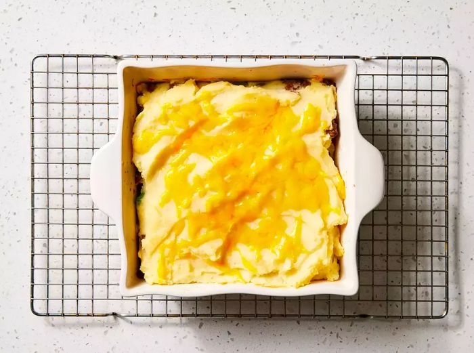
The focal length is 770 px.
| nearest to cam (the dish handle at (106, 179)|the point at (135, 7)) | the dish handle at (106, 179) |
| the white ceramic baking dish at (347, 158) distance from lens | 28.8in |
| dist the white ceramic baking dish at (347, 158) to the dish handle at (106, 179) | 9.0in |
| the point at (42, 115) ↔ the point at (44, 121) distance | 0.3in |
| the point at (44, 121) camera range | 32.3in |
| depth reading for the point at (336, 43) | 32.1in |
